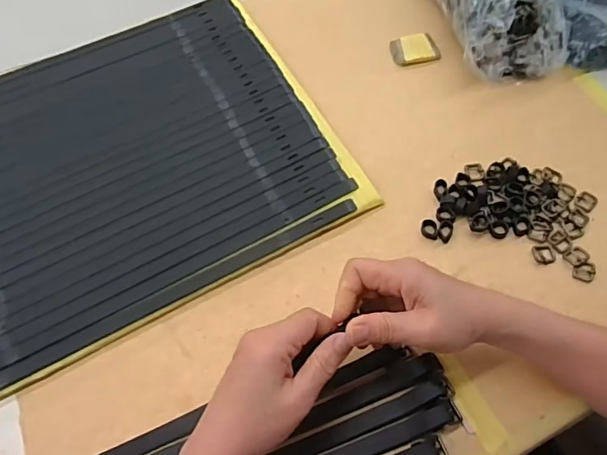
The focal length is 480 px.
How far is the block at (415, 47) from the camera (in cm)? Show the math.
Edge pixels: (391, 55), (436, 45)
Real size ≈ 5.9 cm
Size in pixels = √((436 - 391)² + (55 - 45)²) = 46 px
Depth = focal length · real size / size in pixels = 480 · 5.9 / 46 = 61.6 cm
